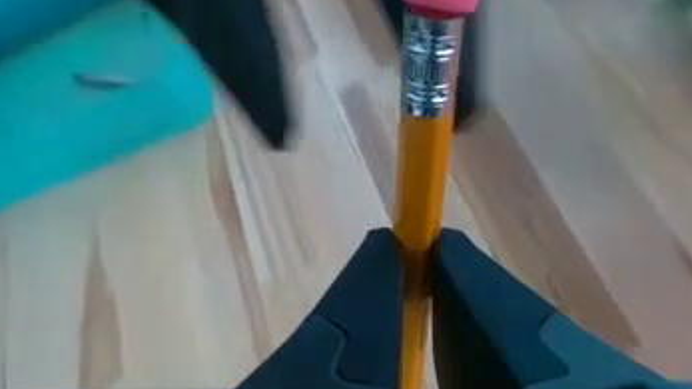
Check if the pencil at (409, 168) is closer to camera than point (581, 76). Answer: yes
Is point (375, 242) located more distant from the camera compared to point (112, 328)? Answer: no
Estimate the distance between the camera and point (304, 168). Give it in centimeters. Reply in plain English. Answer: The distance from the camera to point (304, 168) is 42.1cm.
Which has the larger distance to the camera, point (106, 18) or point (230, 284)? Reply in plain English. Answer: When point (106, 18) and point (230, 284) are compared by camera distance, the farther is point (106, 18).
From this vantage point, how far off is point (176, 70), in centimeters? Reply in plain English. Answer: Point (176, 70) lies at roughly 42.7cm from the camera.
